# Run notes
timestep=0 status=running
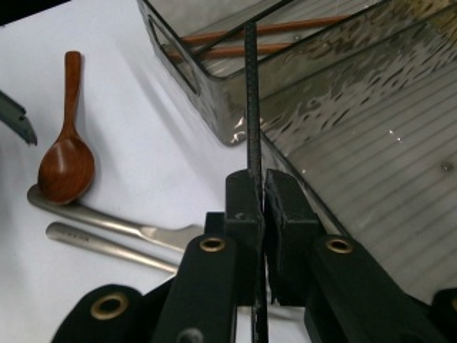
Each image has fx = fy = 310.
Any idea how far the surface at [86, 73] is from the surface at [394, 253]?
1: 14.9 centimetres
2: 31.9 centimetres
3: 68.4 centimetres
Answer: 2
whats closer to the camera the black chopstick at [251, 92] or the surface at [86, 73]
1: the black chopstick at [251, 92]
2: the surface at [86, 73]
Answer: 1
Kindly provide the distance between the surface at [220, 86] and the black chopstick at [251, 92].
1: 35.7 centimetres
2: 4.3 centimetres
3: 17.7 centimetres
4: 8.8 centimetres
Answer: 4
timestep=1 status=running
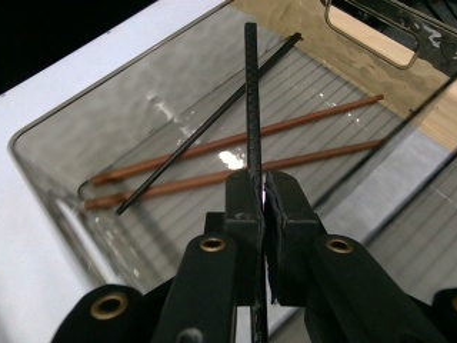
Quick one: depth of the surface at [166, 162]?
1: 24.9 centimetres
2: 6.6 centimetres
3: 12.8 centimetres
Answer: 1
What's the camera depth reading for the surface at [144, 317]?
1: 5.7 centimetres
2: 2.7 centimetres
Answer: 1
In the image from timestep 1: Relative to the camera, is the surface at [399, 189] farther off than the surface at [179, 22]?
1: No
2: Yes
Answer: 1
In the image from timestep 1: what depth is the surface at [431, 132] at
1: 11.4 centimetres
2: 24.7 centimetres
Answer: 2
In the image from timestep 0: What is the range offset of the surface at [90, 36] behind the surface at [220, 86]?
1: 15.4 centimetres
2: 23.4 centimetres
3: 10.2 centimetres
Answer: 1
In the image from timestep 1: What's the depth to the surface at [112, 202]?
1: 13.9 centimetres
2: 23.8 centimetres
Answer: 2
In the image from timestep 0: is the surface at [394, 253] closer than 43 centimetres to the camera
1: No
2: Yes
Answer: 2
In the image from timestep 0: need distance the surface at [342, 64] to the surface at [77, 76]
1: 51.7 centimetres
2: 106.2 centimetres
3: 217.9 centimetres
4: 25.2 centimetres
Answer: 4
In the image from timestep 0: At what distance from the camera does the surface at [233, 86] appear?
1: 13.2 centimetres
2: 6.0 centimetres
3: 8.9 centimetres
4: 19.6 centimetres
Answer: 4
